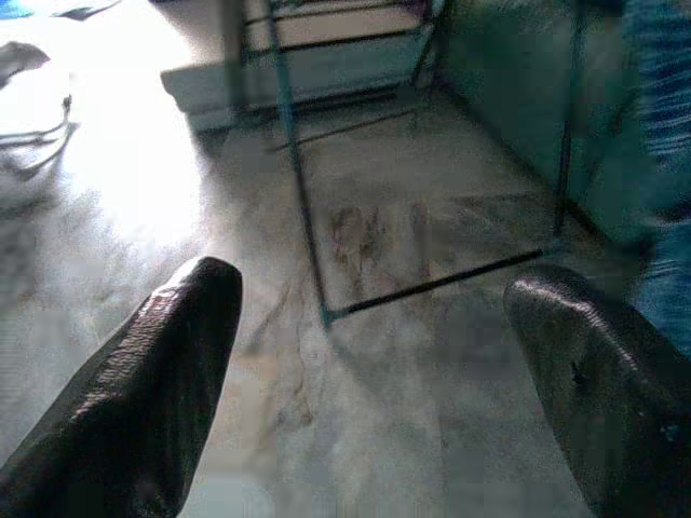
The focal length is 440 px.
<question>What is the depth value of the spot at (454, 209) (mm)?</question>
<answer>1051 mm</answer>
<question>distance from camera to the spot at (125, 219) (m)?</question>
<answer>1.007 m</answer>
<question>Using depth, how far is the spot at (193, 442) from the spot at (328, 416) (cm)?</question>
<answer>67.8 cm</answer>
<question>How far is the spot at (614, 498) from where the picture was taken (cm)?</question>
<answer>6.7 cm</answer>
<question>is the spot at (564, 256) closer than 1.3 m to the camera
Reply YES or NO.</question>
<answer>YES</answer>
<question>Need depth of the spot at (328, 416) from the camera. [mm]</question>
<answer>715 mm</answer>
